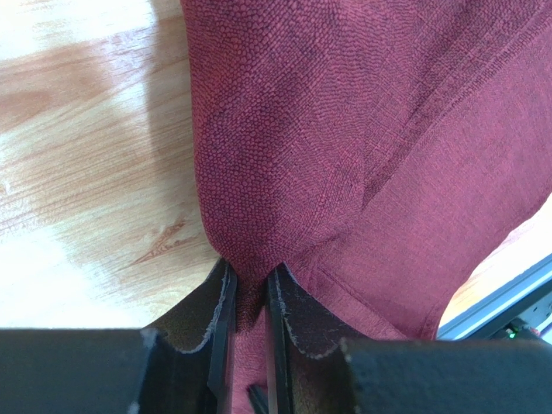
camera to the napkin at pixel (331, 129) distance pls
13.7 centimeters.

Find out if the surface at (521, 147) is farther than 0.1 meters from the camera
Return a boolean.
True

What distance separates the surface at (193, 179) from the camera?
13.0 centimeters.

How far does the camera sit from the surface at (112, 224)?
12.2 centimeters.

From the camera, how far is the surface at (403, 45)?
14.8 centimeters.

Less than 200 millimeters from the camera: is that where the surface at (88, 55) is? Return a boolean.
True

